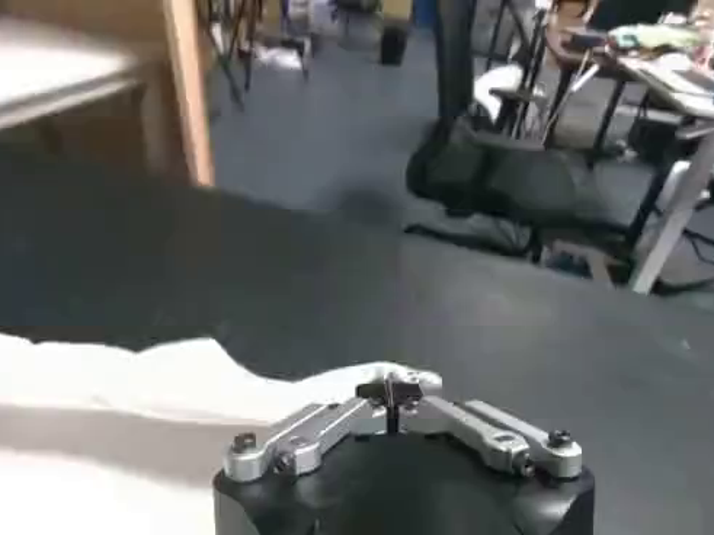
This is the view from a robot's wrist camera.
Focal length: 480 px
[INFO] depth of the spot at pixel x=608, y=348 (inches): 15.0
[INFO] depth of the spot at pixel x=346, y=230 (inches): 19.6
[INFO] depth of the spot at pixel x=684, y=336 (inches): 15.9
